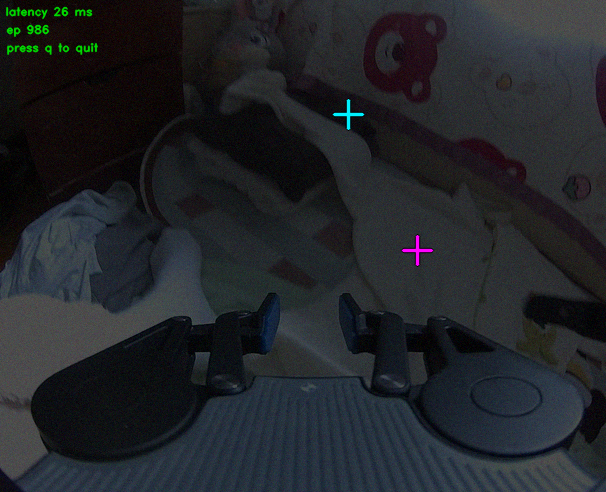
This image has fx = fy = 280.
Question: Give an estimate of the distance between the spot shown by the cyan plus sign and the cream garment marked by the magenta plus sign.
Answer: ~339 millimetres

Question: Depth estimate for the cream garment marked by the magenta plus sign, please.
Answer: ~474 millimetres

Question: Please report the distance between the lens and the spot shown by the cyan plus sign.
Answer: ~589 millimetres

